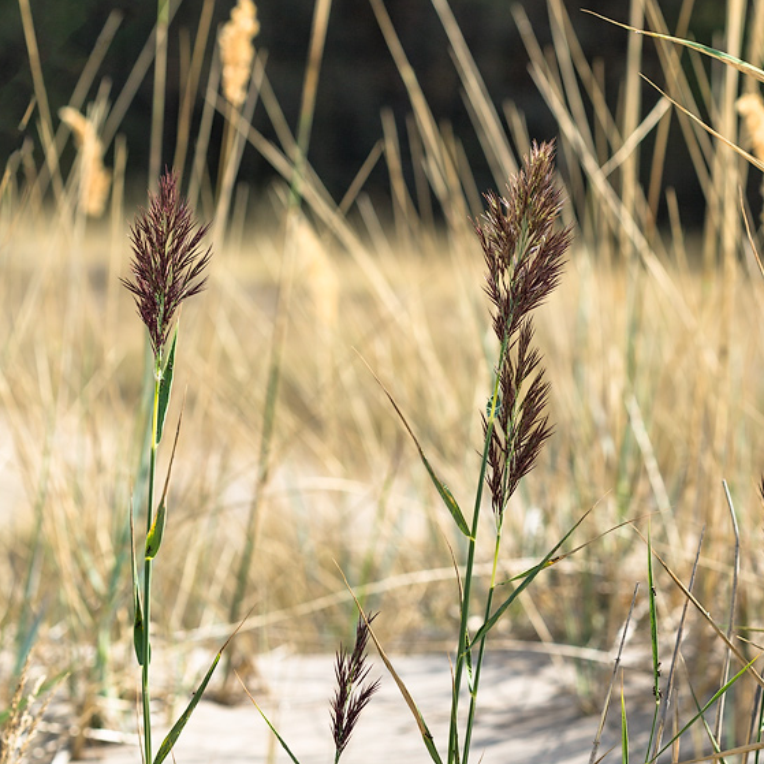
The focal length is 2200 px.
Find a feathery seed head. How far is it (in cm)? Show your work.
Pixel: (513, 305)
Opposite edges: (500, 515), (533, 145)
Apparent size = √((533 − 500)² + (515 − 145)²) = 371 px
Real size ≈ 28.9 cm
Distance = focal length × real size ÷ apparent size = 2200 × 28.9 ÷ 371 = 171.4 cm
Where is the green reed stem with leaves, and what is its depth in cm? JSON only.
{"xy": [159, 308], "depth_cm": 176.5}
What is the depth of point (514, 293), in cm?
169.8
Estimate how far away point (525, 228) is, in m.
1.693
